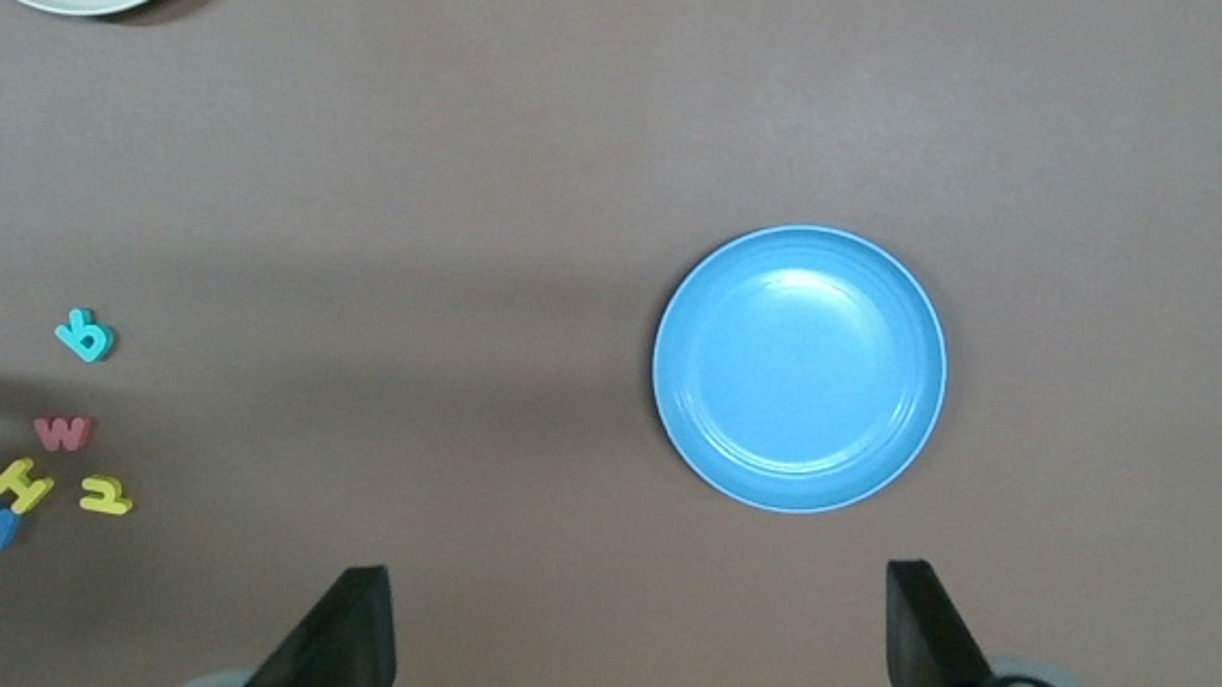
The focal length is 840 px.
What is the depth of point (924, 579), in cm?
13.8
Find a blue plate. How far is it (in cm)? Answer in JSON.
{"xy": [802, 363], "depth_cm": 58.3}
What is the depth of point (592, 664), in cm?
61.1
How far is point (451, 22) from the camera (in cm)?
57.4
